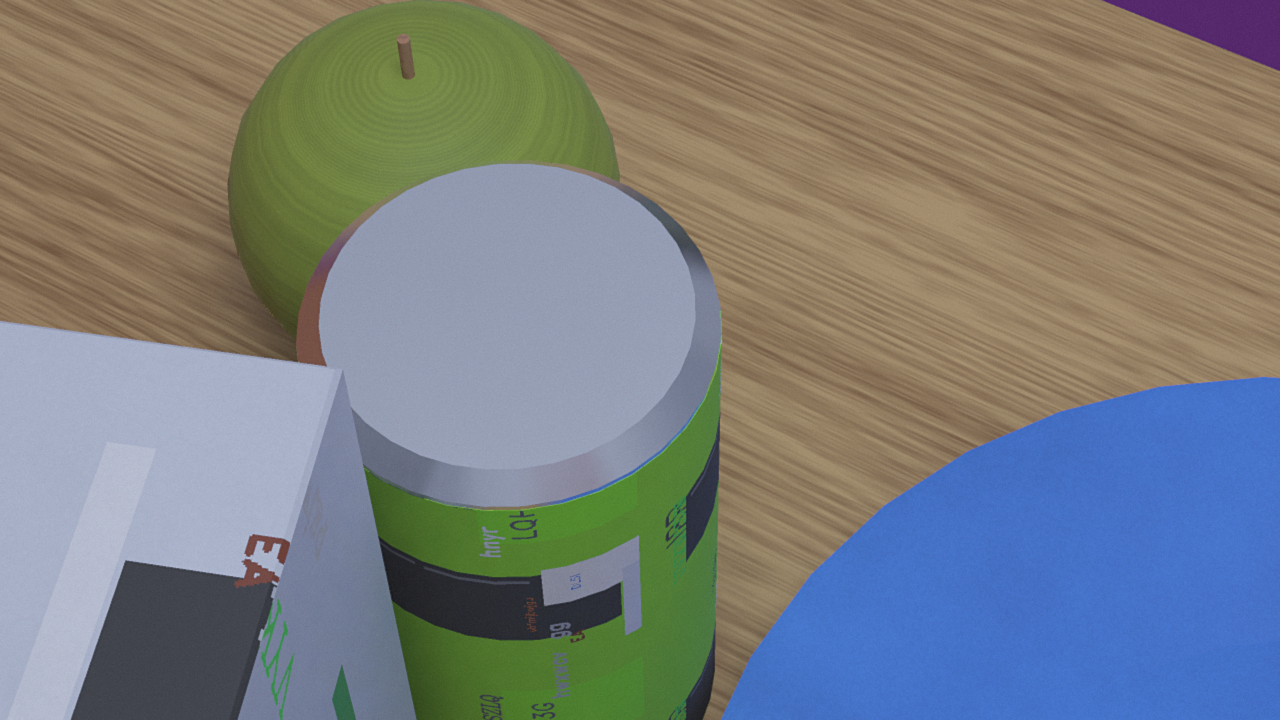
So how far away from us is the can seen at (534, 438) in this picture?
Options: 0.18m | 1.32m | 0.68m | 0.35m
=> 0.35m
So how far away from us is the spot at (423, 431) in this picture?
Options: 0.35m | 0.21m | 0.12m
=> 0.35m
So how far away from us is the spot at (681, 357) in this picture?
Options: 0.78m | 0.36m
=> 0.36m
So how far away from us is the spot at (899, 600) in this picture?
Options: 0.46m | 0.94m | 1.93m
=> 0.46m
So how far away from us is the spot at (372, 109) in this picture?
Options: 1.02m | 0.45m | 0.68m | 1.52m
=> 0.45m
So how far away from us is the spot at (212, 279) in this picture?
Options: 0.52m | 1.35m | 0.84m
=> 0.52m
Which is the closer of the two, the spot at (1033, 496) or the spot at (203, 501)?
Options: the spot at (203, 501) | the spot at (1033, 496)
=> the spot at (203, 501)
